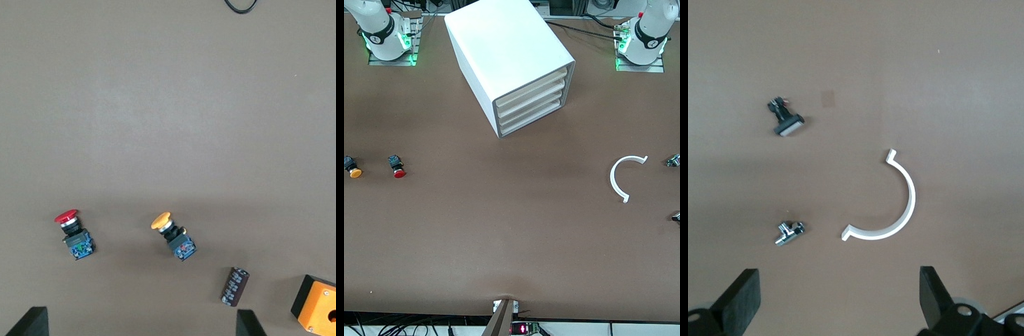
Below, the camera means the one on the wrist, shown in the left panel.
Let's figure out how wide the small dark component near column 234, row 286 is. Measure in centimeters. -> That'd be about 3 centimeters.
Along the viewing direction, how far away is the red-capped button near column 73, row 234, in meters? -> Estimated at 0.53 meters.
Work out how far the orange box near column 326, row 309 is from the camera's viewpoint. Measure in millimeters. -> Depth: 514 millimeters.
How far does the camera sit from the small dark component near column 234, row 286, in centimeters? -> 54 centimeters.
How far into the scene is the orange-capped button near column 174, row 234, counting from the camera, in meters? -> I'd estimate 0.53 meters.
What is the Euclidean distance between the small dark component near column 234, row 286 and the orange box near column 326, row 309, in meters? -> About 0.15 meters apart.
